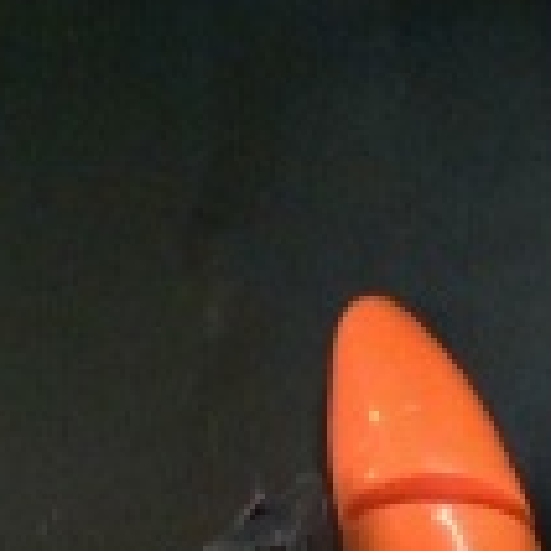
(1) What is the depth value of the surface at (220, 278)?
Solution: 0.207 meters
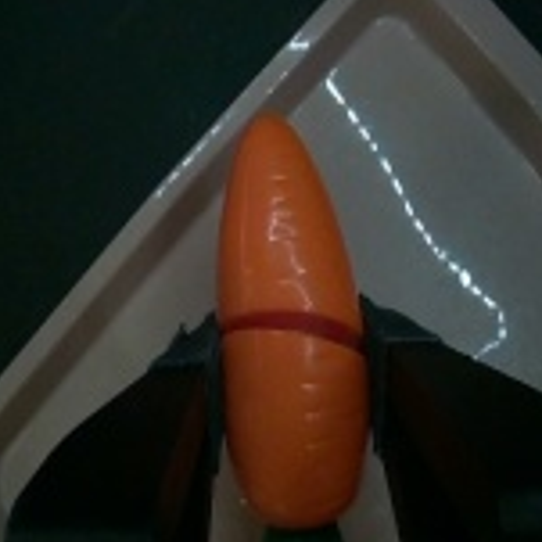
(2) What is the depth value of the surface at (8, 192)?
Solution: 0.188 meters
